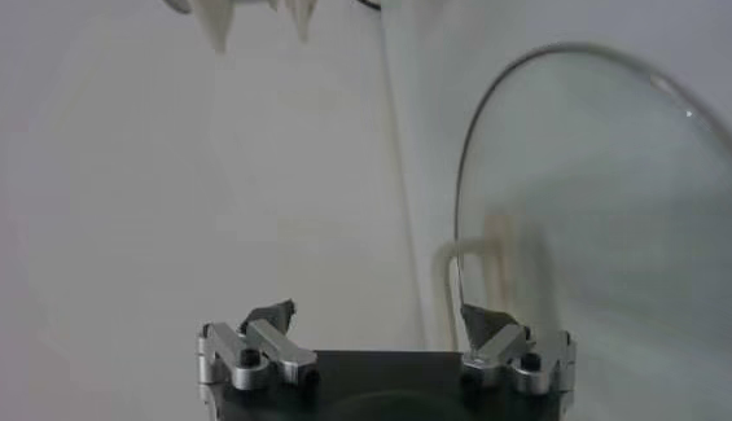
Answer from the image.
Depth reading at the surface at x=520, y=207? Answer: Approx. 0.288 m.
What's the range from the camera to the surface at x=522, y=35? Answer: Approx. 0.256 m.
What's the as-the-crow-flies distance from the surface at x=520, y=207 to the surface at x=522, y=35? Answer: Approx. 0.109 m.
What's the distance from my viewpoint to the surface at x=349, y=249? Answer: Approx. 0.571 m.
Now determine: the surface at x=542, y=261 or the surface at x=126, y=245, which is farther from the camera? Answer: The surface at x=126, y=245.
What is the true 3D distance from the surface at x=373, y=280 to the surface at x=11, y=64? Answer: Approx. 0.543 m.
